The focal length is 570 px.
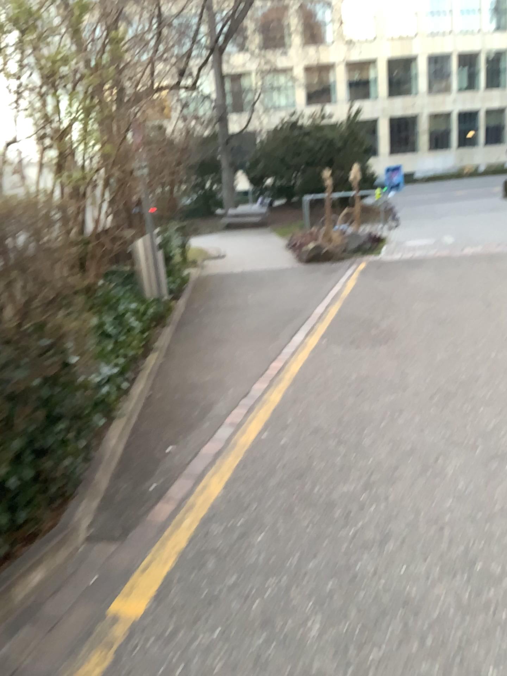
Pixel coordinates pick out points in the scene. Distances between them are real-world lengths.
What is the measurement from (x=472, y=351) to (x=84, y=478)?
10.9 ft

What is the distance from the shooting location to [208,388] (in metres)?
4.45

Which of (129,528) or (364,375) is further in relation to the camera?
(364,375)

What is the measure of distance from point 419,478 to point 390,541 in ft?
1.86

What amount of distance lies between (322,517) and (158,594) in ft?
2.65

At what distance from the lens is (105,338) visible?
481cm

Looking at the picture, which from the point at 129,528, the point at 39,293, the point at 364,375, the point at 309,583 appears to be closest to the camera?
the point at 309,583

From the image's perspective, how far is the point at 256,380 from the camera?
4586 millimetres

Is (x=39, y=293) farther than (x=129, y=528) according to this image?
No

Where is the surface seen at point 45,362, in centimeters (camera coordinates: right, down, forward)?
(-93, 14, 253)

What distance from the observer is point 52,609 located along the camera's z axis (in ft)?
7.04

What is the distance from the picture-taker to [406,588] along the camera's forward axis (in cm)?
207

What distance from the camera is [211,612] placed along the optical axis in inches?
81.1

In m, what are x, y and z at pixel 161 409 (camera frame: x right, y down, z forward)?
(-0.66, 0.57, 4.09)

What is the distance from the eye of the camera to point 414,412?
12.1 ft

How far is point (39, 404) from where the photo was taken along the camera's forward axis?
2.48 m

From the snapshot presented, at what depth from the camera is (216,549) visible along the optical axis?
8.00 feet

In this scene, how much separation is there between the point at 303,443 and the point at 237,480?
546mm

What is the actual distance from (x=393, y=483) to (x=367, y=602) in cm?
86

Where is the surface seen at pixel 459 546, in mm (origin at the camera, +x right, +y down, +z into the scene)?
(837, 873, 2283)

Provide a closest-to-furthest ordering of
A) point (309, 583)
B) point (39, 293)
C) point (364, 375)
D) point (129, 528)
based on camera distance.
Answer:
point (309, 583) → point (39, 293) → point (129, 528) → point (364, 375)

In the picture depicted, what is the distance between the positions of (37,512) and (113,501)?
0.48 m

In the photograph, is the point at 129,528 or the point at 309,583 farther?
the point at 129,528
